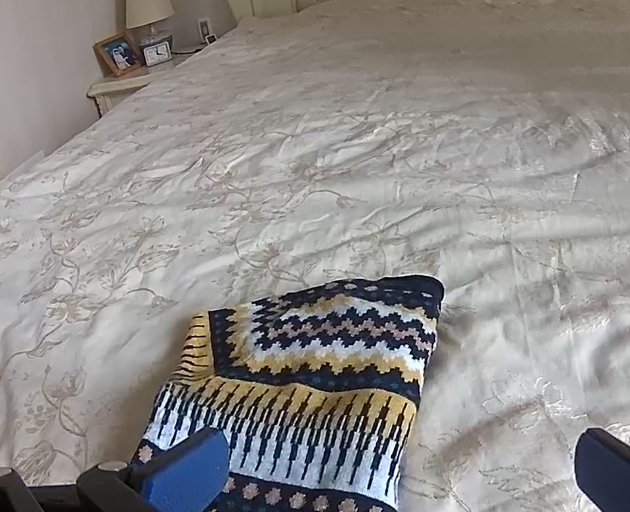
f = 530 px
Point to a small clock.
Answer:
<156, 53>
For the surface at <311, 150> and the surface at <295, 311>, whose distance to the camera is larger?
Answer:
the surface at <311, 150>
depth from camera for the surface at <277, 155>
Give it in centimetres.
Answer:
81.6 centimeters
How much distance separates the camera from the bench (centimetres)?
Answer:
bench not visible
